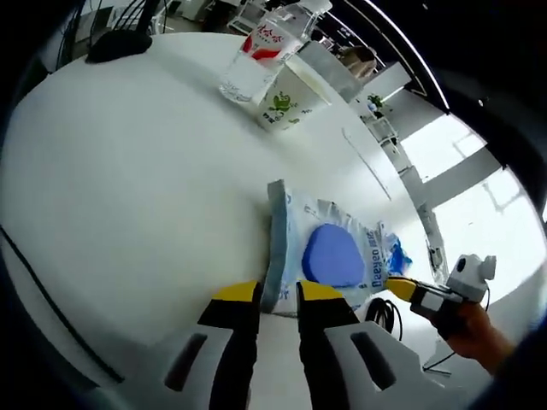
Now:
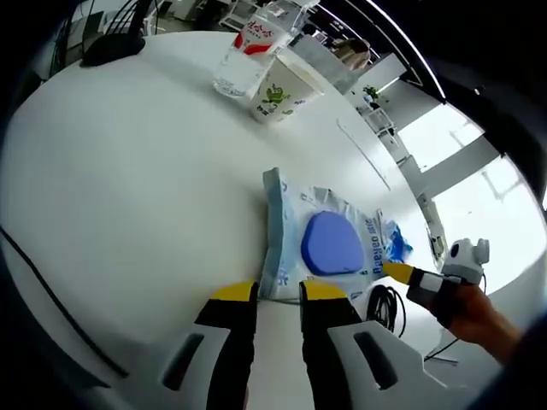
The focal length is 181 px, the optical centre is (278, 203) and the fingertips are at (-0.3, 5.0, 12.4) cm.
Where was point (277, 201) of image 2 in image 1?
[282, 213]
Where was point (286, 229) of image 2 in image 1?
[289, 242]
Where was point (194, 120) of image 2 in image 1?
[199, 124]
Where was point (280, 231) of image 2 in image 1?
[284, 243]
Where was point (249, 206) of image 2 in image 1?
[252, 216]
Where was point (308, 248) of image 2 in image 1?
[310, 262]
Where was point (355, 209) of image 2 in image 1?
[357, 222]
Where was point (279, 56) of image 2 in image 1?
[287, 63]
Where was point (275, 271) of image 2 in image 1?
[276, 285]
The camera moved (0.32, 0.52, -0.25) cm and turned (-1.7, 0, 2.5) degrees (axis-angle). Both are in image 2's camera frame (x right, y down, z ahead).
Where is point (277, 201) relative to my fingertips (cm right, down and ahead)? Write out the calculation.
In image 1: (282, 213)
Lens distortion: small
Without the rotation = (282, 213) rotated by (1.7, 0, -2.5) degrees = (282, 207)
Shift in y = 207 - 201 = 6 px, too small to triangulate
Depth by eye: about 15.0 cm
Right of the camera = (x - centre x) * depth / focal length = (277 - 278) * 15.0 / 181 = -0.1 cm
Down from the camera = (y - centre y) * depth / focal length = (201 - 203) * 15.0 / 181 = -0.2 cm
From the fingertips = (right, down, depth) - fingertips = (-0.1, -0.2, 15.0) - (-0.3, 5.0, 12.4) = (0.2, -5.2, 2.6) cm
Between the fingers? no
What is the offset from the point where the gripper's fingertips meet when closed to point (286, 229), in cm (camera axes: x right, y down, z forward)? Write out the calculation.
In image 1: (289, 242)
Lens distortion: small
Without the rotation = (289, 242) rotated by (1.7, 0, -2.5) degrees = (290, 236)
Shift in y = 236 - 229 = 7 px, too small to triangulate
Depth by eye: about 14.6 cm
Right of the camera = (x - centre x) * depth / focal length = (286 - 278) * 14.6 / 181 = 0.6 cm
Down from the camera = (y - centre y) * depth / focal length = (229 - 203) * 14.6 / 181 = 2.1 cm
From the fingertips = (right, down, depth) - fingertips = (0.6, 2.1, 14.6) - (-0.3, 5.0, 12.4) = (0.9, -2.9, 2.2) cm
Between the fingers? no
